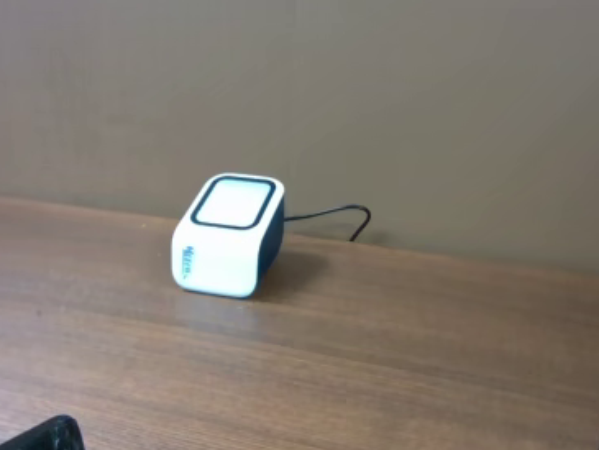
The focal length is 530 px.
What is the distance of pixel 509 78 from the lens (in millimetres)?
547

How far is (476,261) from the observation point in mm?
600

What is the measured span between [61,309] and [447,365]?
0.35 metres

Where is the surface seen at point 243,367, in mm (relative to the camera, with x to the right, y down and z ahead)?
(-43, 113, 424)

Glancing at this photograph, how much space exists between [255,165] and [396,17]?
0.786ft

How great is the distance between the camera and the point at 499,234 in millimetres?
604

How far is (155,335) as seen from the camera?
1.526 ft

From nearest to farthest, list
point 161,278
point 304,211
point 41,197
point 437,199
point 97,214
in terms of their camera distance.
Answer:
1. point 161,278
2. point 437,199
3. point 304,211
4. point 97,214
5. point 41,197

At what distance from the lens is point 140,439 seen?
1.160ft

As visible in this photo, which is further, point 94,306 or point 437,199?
point 437,199

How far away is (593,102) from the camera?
1.736ft

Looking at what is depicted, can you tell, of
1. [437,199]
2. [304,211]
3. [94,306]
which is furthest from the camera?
[304,211]

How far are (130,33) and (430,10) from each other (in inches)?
13.98

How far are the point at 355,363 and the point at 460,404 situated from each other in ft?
0.29

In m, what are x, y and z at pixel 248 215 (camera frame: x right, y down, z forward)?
(-0.049, -0.008, 0.536)

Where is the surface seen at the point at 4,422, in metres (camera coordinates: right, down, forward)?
(-0.199, 0.134, 0.370)

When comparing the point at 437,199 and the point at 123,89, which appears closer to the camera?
the point at 437,199

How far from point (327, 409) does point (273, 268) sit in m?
0.23

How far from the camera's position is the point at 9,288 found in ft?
1.79

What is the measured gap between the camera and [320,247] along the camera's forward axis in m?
0.64

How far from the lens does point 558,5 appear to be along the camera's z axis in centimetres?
51.1

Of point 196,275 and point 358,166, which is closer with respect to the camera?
point 196,275

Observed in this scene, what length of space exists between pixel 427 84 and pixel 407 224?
6.41 inches
